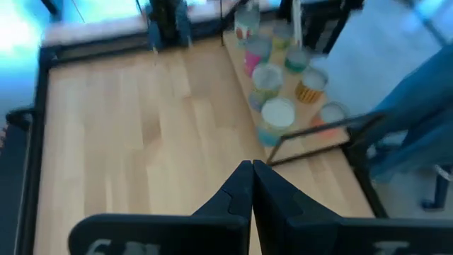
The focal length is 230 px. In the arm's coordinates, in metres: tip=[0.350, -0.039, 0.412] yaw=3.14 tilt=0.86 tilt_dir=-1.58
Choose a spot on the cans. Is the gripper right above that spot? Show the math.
Cans: at (278, 112)
Where the gripper would land: (232, 237)
Error right in the picture ≈ 0.088 m
Error up in the picture ≈ 0.207 m
Picture right, in the arm's axes = (cos(yaw), sin(yaw)) = (cos(3.14), sin(3.14)) = (-1.000, 0.002)
Picture up, in the arm's axes = (-sin(yaw), cos(yaw)) = (-0.002, -1.000)
Move = error right × picture right + error up × picture up = 0.088 × (-1.000, 0.002) + 0.207 × (-0.002, -1.000) = (-0.088, -0.207) m
Goal = tip + move = (0.350, -0.039) + (-0.088, -0.207) = (0.262, -0.246) m
Length of the move = √((-0.088)² + (-0.207)²) = 0.225 m
Lined up (within 0.02 m)? 0.225 ≥ 0.02, so no
